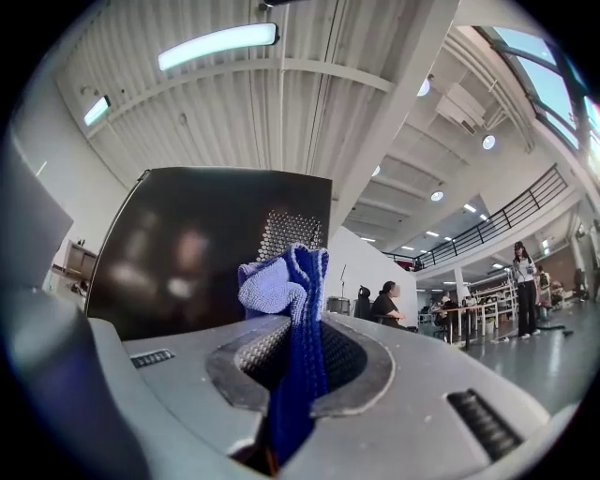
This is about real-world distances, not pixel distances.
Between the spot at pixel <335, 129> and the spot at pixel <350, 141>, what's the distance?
Around 24.9cm
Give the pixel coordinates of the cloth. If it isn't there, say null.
<287, 300>
